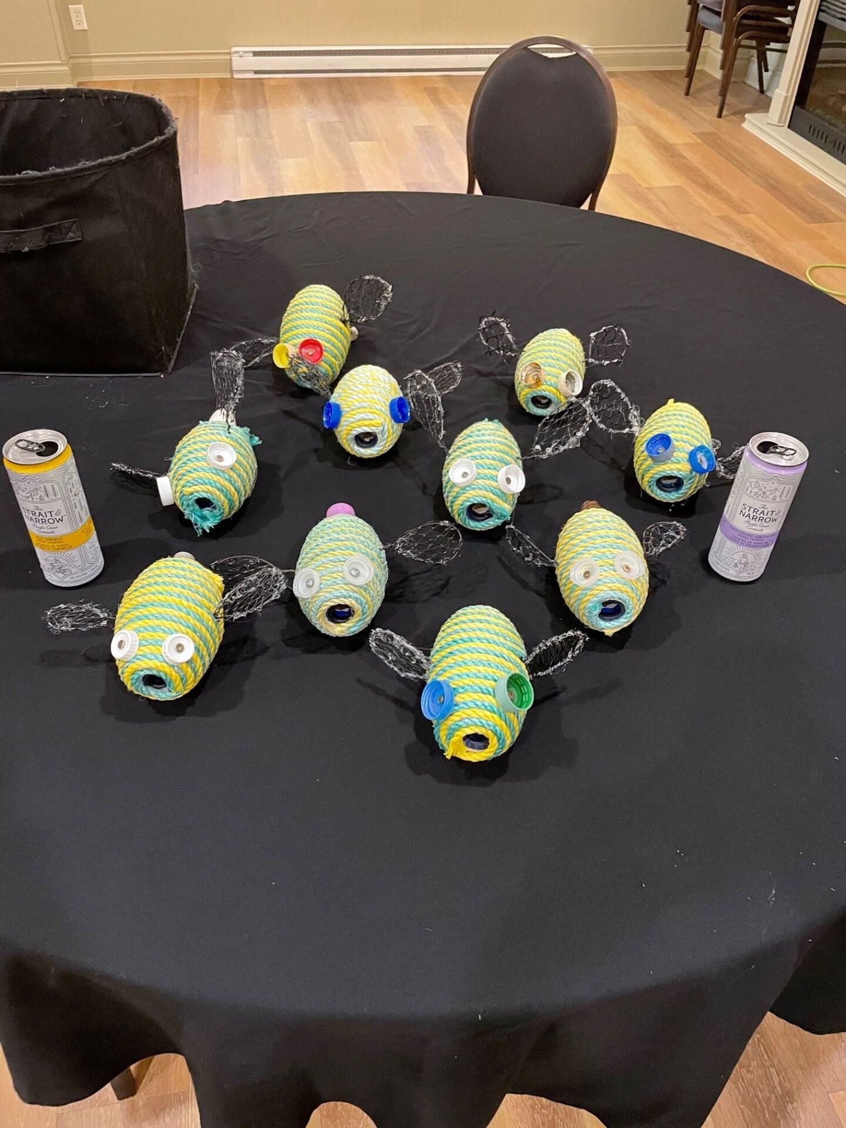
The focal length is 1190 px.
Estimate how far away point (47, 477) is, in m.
1.081
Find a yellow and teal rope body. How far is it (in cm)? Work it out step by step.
Location: (476, 680)
Edge pixels: (476, 761), (479, 606)
Size in the image = √((479 - 476)² + (761 - 606)²) = 155 px
Physical size ≈ 13.0 cm
Distance = focal length × physical size / size in the image = 1190 × 13.0 / 155 = 99.8 cm
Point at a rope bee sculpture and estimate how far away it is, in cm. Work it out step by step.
Location: (338, 568)
Edge pixels: (239, 596), (460, 539)
Size in the image = √((460 - 239)² + (596 - 539)²) = 228 px
Physical size ≈ 21.1 cm
Distance = focal length × physical size / size in the image = 1190 × 21.1 / 228 = 110.1 cm
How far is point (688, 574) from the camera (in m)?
1.194
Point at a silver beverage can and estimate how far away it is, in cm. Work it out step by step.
Location: (757, 504)
Edge pixels: (729, 578), (785, 435)
Size in the image = √((785 - 729)² + (578 - 435)²) = 154 px
Physical size ≈ 14.6 cm
Distance = focal length × physical size / size in the image = 1190 × 14.6 / 154 = 112.8 cm
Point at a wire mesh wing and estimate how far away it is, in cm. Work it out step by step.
Location: (430, 543)
Edge pixels: (386, 547), (460, 539)
Size in the image = √((460 - 386)² + (547 - 539)²) = 74 px
Physical size ≈ 7.6 cm
Distance = focal length × physical size / size in the image = 1190 × 7.6 / 74 = 122.2 cm
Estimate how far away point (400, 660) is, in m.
1.081
